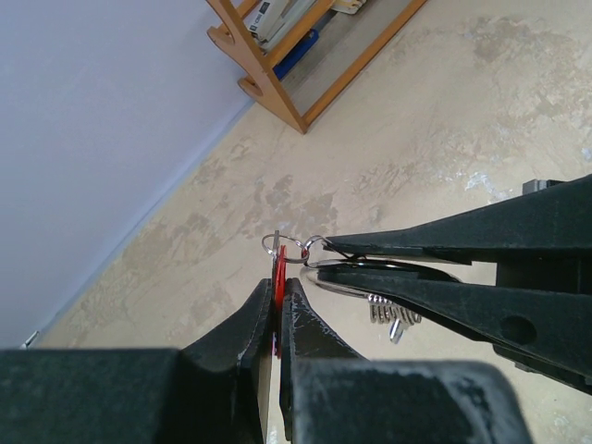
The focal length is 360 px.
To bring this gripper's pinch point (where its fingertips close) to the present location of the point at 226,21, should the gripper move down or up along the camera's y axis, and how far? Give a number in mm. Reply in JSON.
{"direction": "up", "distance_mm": 271}

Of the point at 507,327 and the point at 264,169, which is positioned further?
the point at 264,169

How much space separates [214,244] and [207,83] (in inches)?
11.57

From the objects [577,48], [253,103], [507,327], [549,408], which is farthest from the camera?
[253,103]

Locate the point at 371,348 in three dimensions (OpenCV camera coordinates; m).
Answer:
(0.090, 0.157, 0.457)

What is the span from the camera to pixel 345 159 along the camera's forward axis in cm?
56.8

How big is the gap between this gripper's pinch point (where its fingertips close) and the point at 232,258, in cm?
45.4

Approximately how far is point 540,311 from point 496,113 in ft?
1.597

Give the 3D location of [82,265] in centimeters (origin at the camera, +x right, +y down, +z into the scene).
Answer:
(-43.5, 8.0, 71.1)

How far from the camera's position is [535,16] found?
52.1 cm

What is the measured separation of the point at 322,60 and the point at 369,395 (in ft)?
2.314

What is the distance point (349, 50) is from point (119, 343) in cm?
65.9

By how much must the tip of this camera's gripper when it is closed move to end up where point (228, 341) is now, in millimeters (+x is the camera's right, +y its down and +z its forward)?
(-9, 2, -65)

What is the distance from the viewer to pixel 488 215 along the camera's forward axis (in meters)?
0.109

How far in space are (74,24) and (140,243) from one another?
14.56 inches

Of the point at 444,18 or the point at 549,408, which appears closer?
the point at 549,408

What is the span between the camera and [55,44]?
0.481 metres

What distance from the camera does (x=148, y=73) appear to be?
57.8 centimetres

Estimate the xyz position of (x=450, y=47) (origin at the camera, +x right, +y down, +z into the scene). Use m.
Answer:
(0.235, -0.280, 0.562)

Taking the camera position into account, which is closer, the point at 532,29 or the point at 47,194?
the point at 532,29

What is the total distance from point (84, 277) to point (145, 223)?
0.170 m

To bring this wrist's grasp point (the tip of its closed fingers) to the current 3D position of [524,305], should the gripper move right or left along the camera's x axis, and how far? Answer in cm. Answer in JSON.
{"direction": "right", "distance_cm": 6.9}

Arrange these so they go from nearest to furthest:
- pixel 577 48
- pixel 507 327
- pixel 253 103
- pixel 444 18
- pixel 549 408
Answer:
pixel 507 327
pixel 549 408
pixel 577 48
pixel 444 18
pixel 253 103

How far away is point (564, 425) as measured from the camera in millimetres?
359

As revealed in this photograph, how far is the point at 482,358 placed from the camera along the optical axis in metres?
0.406

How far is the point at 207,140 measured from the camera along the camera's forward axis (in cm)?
70.8

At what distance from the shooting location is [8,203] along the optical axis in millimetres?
560
